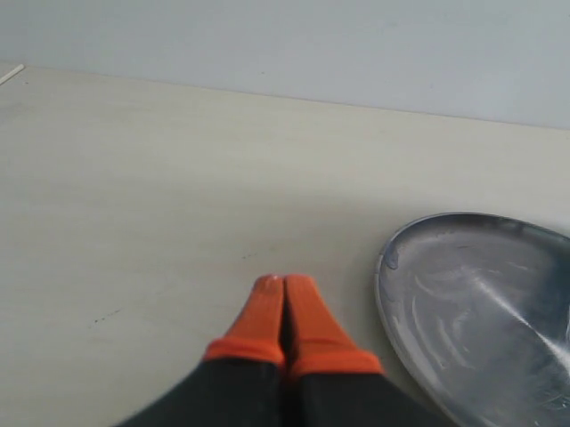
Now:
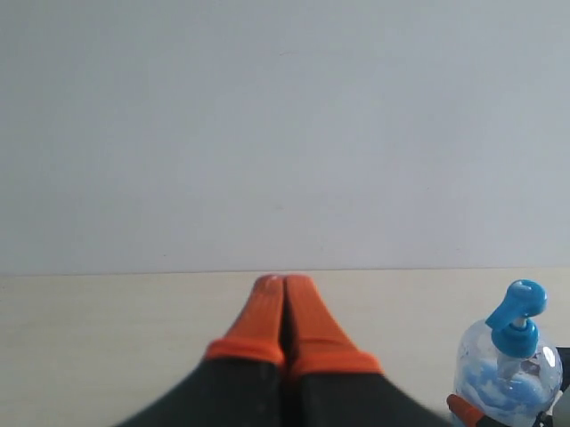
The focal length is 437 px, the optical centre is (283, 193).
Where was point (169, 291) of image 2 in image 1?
[267, 104]
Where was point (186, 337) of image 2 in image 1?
[286, 136]
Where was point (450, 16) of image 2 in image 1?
out of view
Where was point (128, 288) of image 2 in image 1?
[226, 97]
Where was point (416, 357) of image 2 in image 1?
[542, 185]
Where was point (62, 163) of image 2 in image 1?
out of view
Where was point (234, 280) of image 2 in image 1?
[334, 107]
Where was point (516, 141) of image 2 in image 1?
out of view
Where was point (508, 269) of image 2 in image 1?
out of view
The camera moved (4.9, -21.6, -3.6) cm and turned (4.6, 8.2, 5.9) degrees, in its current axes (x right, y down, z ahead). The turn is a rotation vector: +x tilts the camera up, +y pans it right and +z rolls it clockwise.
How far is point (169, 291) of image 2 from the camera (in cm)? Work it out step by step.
In image 1: (267, 104)
Lens distortion: small
Corrected for the turn = (267, 104) rotated by (-4.6, -8.2, -5.9) degrees = (197, 144)
Disparity in y = 144 - 291 = -147 px
Pixels from centre = 144 - 193 = -49 px
Depth = (focal length * move down - pixels from centre * move ahead) / disparity = (437 * (-21.6) - (-49) * (-3.6)) / (-147) = (-9439.2 - 176.4) / (-147) = -9615.6 / (-147) = 65.4 cm
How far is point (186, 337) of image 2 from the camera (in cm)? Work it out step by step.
In image 1: (286, 136)
Lens distortion: small
Corrected for the turn = (286, 136) rotated by (-4.6, -8.2, -5.9) degrees = (219, 174)
Disparity in y = 174 - 337 = -163 px
Pixels from centre = 174 - 193 = -19 px
Depth = (focal length * move down - pixels from centre * move ahead) / disparity = (437 * (-21.6) - (-19) * (-3.6)) / (-163) = (-9439.2 - 68.4) / (-163) = -9507.6 / (-163) = 58.3 cm
